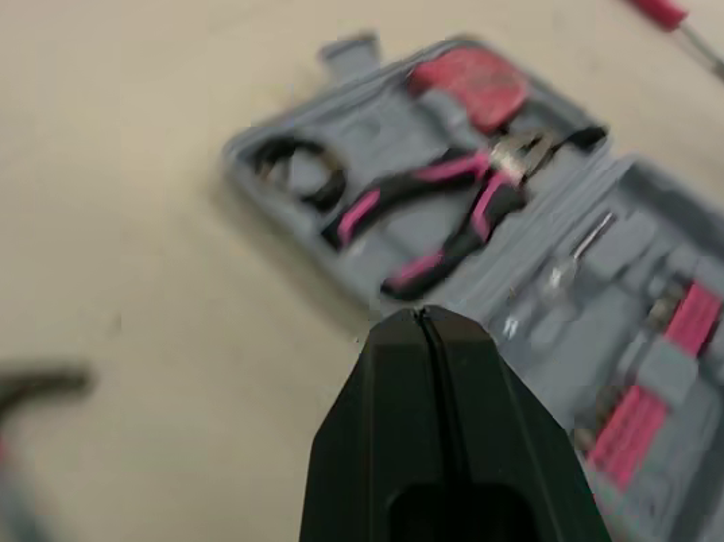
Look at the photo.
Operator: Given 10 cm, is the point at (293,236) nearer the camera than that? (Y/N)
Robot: N
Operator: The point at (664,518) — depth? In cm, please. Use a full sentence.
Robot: From the viewpoint of this photo, the point at (664,518) is 18.8 cm away.
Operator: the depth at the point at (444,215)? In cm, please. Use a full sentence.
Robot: The point at (444,215) lies at roughly 25.6 cm from the camera.
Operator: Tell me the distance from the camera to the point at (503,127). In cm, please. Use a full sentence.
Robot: Measured from the camera, the point at (503,127) is 30.4 cm away.
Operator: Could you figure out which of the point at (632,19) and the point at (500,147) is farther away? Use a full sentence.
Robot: Comparing the point at (632,19) with the point at (500,147), the object at greater depth is the point at (632,19).
